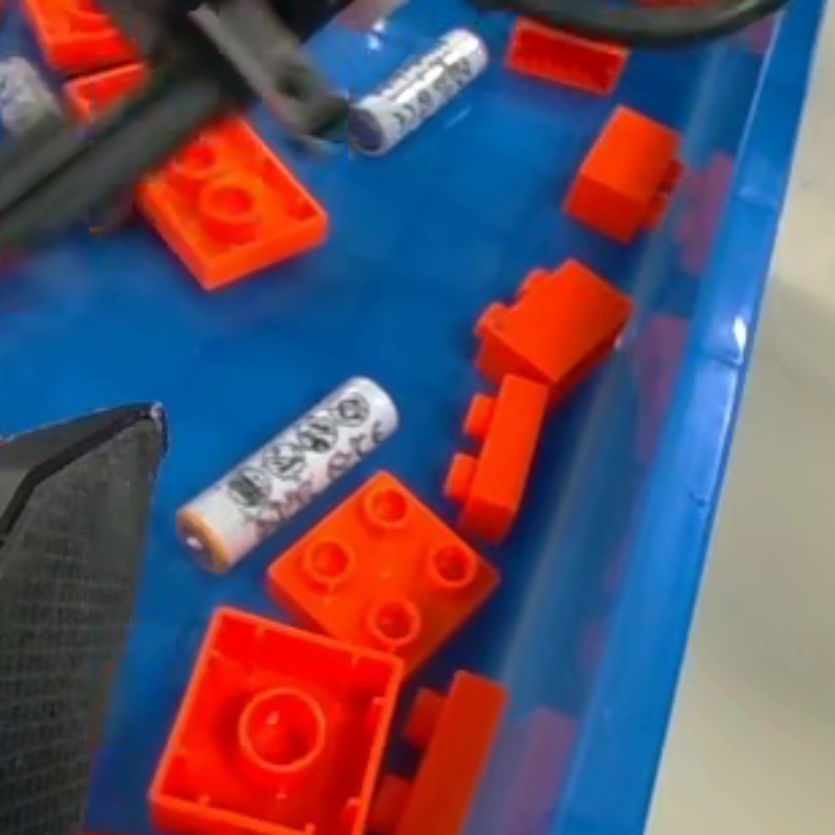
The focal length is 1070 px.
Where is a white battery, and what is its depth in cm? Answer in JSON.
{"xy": [239, 512], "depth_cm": 18.3}
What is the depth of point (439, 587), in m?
0.182
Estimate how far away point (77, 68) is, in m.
0.244
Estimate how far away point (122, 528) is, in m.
0.090
